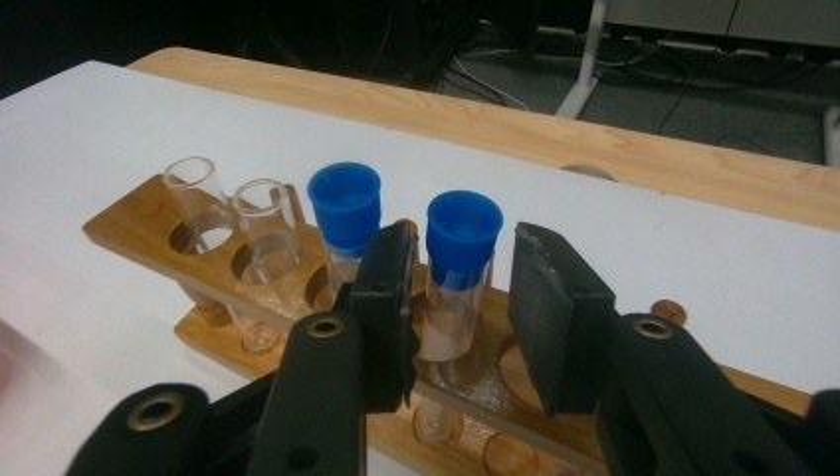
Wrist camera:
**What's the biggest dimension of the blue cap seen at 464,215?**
I make the blue cap seen at 464,215 about 1.9 cm.

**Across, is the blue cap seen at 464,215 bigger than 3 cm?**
no

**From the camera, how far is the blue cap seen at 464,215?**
8.3 cm, roughly.

